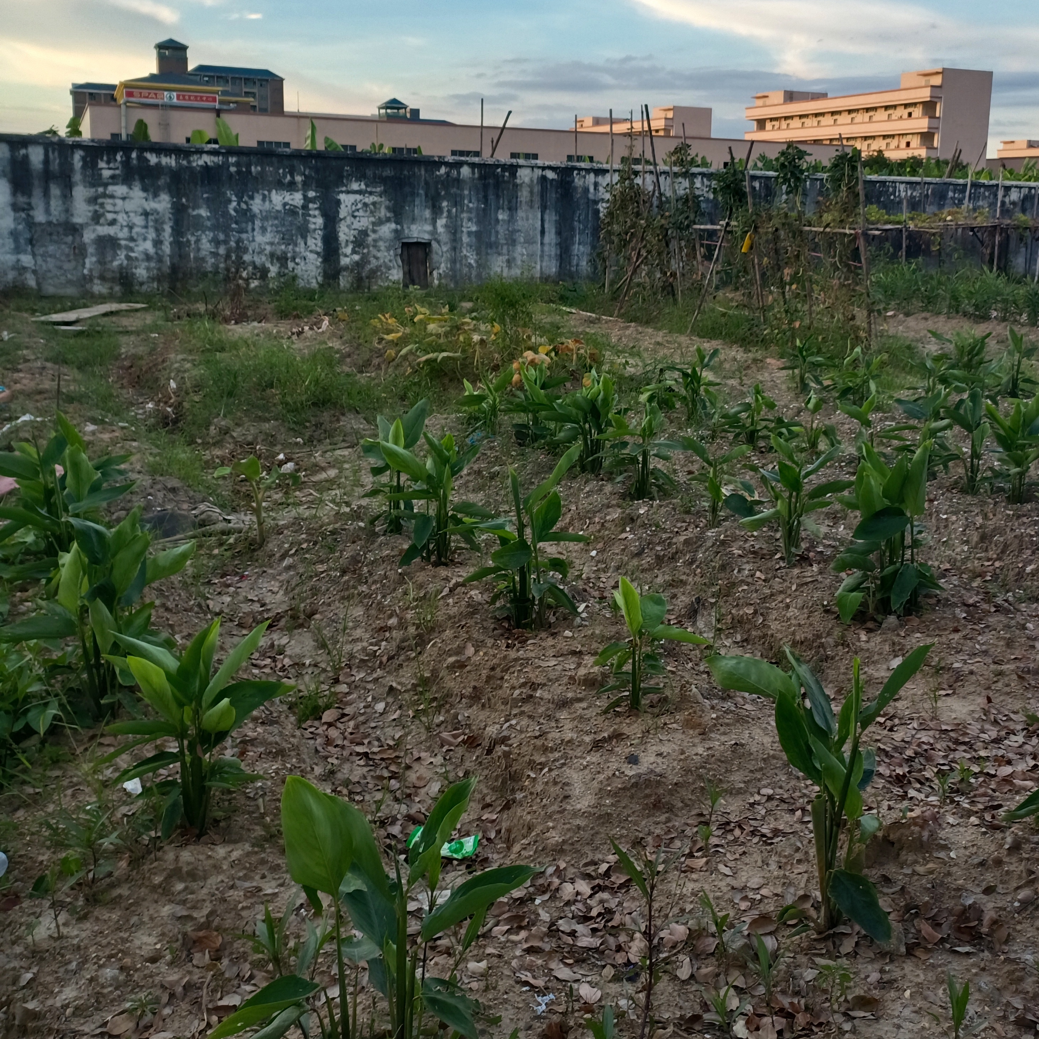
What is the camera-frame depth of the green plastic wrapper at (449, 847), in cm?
277.3
